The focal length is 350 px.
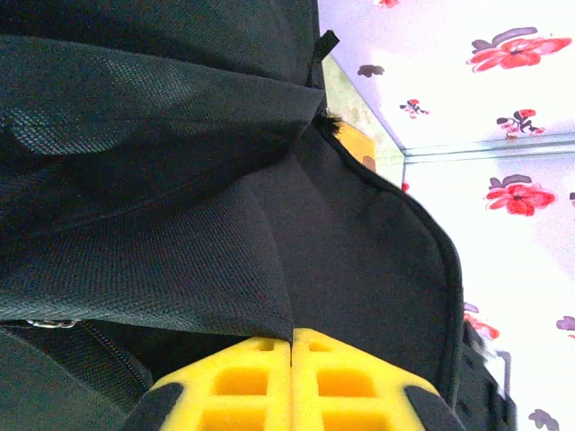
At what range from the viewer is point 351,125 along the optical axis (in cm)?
54.9

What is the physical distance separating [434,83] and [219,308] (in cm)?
58.7

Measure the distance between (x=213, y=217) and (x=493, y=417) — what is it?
7.44 inches

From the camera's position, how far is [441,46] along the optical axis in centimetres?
48.2

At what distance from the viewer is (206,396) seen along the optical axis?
6.1 centimetres

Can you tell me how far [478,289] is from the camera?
691mm

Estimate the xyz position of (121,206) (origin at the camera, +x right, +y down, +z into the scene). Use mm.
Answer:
(-50, -3, 107)

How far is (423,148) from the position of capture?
791mm

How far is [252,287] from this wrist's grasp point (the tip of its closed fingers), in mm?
15

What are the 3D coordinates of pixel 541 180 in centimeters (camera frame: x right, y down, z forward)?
(49.2, -6.7, 67.8)

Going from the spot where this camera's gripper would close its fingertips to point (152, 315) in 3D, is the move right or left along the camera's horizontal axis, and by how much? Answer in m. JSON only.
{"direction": "left", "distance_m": 0.032}

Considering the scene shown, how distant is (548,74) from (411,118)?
220 millimetres

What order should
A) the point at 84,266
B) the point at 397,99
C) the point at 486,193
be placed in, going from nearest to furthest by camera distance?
the point at 84,266 < the point at 397,99 < the point at 486,193

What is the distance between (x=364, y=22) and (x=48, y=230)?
0.476 metres

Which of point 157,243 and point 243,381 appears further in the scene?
point 157,243

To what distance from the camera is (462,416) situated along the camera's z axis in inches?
6.64

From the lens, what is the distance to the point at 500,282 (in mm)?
674

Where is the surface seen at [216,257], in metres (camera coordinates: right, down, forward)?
(-0.021, 0.012, 0.102)

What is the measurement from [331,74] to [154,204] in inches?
17.32

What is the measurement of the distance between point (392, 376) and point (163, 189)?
90 millimetres

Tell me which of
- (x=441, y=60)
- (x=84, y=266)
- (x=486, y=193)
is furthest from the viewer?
(x=486, y=193)

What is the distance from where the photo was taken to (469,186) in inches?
29.43

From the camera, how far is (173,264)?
3.78 inches

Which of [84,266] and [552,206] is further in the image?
[552,206]

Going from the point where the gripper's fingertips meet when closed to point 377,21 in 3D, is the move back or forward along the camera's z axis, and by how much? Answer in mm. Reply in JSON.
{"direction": "forward", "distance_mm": 358}

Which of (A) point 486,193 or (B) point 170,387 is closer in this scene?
(B) point 170,387

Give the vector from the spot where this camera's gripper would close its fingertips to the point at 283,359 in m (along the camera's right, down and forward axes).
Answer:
(-0.002, 0.000, -0.022)
